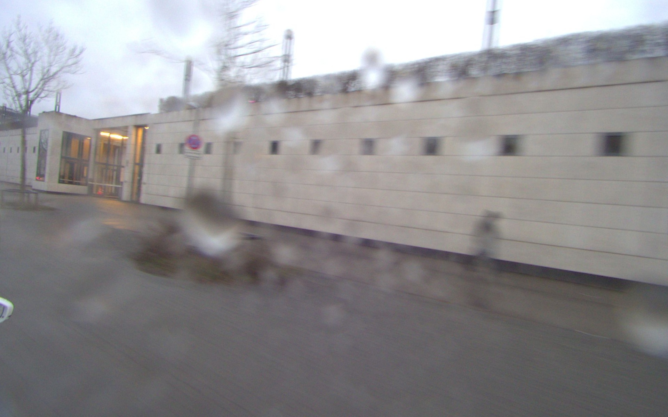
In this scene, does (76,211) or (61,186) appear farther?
(61,186)

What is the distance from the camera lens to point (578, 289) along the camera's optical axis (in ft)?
26.9

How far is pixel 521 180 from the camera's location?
10.0m

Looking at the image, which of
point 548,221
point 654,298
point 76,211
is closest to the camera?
point 654,298

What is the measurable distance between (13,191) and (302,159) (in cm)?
1150

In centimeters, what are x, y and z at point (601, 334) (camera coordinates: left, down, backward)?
(-678, 287, -876)

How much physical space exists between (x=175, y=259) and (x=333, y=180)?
323 inches

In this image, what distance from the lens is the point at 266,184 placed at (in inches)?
617

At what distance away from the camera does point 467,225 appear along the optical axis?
10774 mm

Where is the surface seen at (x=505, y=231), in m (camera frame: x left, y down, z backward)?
(-5.03, 0.38, -10.20)

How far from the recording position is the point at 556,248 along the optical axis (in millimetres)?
9465

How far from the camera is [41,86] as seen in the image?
14134 mm

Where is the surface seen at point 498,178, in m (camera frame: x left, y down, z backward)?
(-4.91, -1.16, -10.36)

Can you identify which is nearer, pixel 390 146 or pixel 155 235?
pixel 155 235

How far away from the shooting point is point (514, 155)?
10.2 metres

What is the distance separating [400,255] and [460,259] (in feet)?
6.09

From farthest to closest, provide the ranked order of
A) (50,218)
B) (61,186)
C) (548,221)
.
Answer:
(61,186)
(50,218)
(548,221)

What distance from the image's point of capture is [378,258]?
9693mm

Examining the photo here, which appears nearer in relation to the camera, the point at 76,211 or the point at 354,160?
the point at 354,160

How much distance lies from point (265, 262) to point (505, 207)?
25.0 feet

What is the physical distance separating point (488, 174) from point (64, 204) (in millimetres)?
19081

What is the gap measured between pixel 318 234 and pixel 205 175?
26.5 feet

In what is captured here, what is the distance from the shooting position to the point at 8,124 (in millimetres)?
38755
